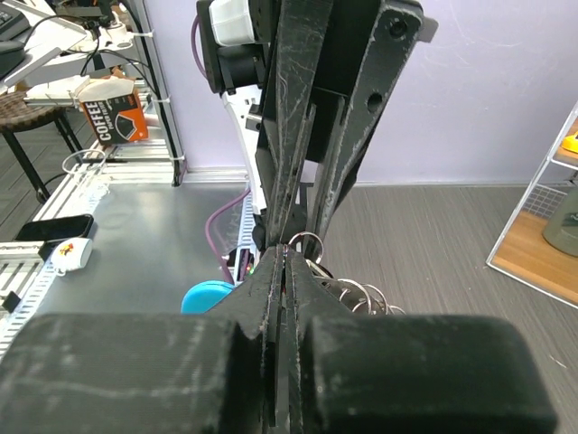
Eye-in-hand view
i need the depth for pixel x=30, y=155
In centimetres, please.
232.4 cm.
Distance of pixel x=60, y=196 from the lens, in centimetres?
82.1 cm.
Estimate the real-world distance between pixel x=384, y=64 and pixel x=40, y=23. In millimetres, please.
567 mm.
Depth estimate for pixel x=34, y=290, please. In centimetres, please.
62.9 cm.
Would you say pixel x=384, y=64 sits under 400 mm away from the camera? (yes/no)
Yes.
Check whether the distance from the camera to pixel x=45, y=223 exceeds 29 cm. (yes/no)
Yes.
